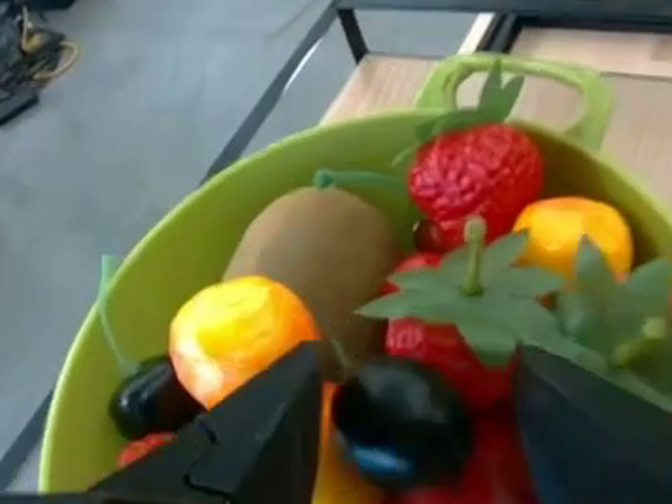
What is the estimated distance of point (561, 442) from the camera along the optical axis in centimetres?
8.3

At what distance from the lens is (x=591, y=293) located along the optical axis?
0.359 feet

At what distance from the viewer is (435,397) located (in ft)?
0.32

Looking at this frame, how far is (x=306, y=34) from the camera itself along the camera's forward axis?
2207 millimetres

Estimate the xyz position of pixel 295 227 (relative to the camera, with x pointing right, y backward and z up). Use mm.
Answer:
(-10, -156, 6)

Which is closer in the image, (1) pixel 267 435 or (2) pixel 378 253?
(1) pixel 267 435

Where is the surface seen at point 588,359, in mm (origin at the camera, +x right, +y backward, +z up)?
(43, -102, -18)

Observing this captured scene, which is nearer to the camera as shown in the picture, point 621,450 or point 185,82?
point 621,450

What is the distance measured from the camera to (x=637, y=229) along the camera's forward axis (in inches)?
5.36

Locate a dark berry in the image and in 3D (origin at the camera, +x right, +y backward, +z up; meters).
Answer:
[401,423], at (0.010, -0.097, -0.027)

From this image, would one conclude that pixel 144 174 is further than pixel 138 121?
No

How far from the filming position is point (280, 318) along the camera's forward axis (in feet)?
0.41

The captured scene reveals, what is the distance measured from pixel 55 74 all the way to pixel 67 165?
64.5cm

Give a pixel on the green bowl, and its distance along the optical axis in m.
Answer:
(142, 314), 0.168 m

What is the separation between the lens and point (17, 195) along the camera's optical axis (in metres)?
2.21

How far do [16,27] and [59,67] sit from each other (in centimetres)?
34.7

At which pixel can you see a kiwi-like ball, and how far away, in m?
(312, 257), 0.151 m

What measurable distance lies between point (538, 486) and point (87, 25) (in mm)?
3109

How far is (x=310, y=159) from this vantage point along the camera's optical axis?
0.18 metres

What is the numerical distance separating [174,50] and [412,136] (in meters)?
2.48
